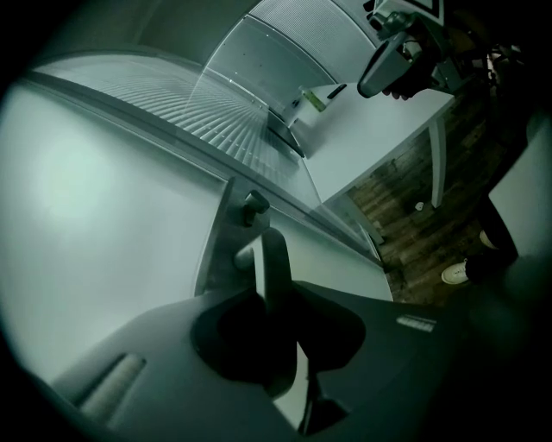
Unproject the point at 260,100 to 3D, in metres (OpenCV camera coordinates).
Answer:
(-0.249, -1.984, 1.730)

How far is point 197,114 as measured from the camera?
283 millimetres

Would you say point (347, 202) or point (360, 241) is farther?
point (360, 241)

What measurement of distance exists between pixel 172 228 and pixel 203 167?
10.3cm

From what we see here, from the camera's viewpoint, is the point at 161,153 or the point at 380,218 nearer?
the point at 161,153

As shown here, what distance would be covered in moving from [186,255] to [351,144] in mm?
563

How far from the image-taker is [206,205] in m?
0.176

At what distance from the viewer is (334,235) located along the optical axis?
363 mm

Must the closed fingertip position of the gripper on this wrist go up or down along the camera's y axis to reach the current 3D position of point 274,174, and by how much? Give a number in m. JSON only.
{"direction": "up", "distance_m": 0.184}

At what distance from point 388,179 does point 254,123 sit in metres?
1.116

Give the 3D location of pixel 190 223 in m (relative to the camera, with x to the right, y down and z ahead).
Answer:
(-0.106, 0.006, 0.145)

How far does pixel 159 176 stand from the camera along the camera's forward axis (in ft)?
0.461

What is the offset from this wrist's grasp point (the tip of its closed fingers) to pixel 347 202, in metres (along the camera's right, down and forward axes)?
(0.268, -0.116, 0.354)

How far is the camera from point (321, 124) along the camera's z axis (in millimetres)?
634

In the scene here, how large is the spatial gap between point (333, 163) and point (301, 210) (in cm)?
29.0

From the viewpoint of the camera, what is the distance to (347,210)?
0.492 m

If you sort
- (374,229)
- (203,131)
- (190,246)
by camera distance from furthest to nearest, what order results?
(374,229) > (203,131) > (190,246)

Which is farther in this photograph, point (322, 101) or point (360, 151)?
point (322, 101)

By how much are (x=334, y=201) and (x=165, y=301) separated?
19.67 inches

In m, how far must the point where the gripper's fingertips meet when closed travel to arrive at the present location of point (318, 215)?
0.263

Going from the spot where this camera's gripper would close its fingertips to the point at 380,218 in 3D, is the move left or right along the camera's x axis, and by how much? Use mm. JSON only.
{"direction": "right", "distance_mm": 805}

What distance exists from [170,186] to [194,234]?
3.07 inches

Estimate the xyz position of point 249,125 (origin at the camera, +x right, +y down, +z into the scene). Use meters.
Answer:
(-0.120, -0.428, 0.518)

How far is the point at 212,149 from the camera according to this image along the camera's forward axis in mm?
195

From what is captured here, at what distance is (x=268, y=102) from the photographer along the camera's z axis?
5.802ft

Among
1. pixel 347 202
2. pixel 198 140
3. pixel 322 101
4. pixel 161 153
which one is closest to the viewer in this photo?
pixel 161 153

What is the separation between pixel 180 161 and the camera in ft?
0.580
